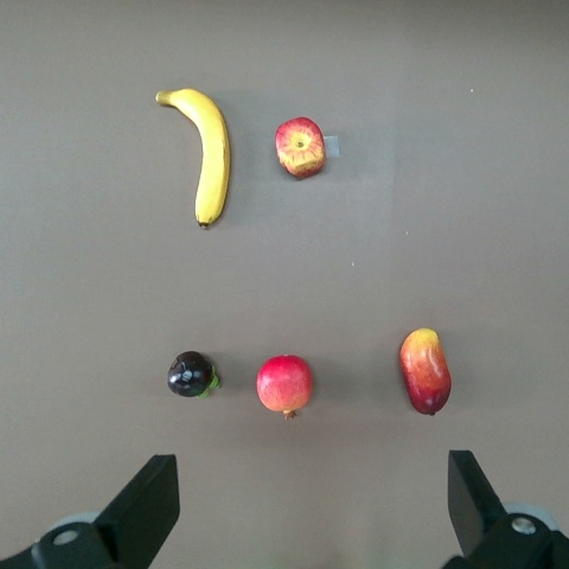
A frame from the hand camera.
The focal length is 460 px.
Q: To bring the red apple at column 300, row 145 into the middle of the view after focusing on the banana, should I tell the operator to pan left or right?
A: Right.
Q: If this photo were rotated a quarter turn anticlockwise, which part would the banana end up in, bottom or top?
A: Bottom.
